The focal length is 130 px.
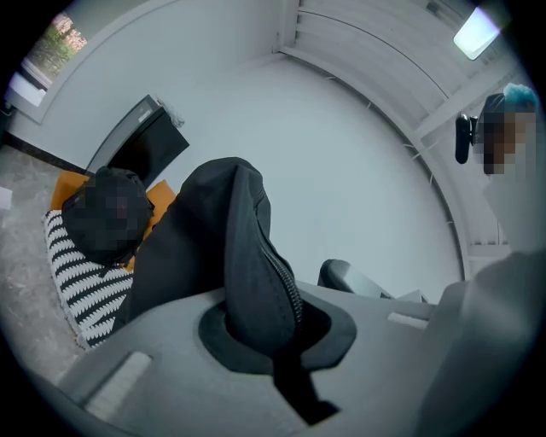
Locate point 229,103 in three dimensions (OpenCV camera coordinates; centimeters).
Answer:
(-43.7, -114.4, 100.4)

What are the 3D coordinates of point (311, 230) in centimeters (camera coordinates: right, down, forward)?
(28.2, 9.5, 90.3)

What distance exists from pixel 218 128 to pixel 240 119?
20.8 cm

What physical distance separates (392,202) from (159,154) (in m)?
2.086

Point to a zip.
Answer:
[288, 286]

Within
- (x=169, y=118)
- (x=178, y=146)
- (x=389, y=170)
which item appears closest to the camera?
(x=169, y=118)

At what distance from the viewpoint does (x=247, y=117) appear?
99.5 cm

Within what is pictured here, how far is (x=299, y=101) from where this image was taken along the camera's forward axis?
3.464 ft

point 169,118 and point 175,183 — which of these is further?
point 175,183

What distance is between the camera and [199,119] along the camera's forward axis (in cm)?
96.3

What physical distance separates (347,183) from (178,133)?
1422 mm

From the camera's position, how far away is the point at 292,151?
38.35 inches

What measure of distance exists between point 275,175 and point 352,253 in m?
0.854

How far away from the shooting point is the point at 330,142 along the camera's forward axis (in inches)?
39.76

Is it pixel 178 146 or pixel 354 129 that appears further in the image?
pixel 354 129

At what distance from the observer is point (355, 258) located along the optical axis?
892 mm

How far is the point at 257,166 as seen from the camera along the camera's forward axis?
94.1cm

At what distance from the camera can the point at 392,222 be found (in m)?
0.948
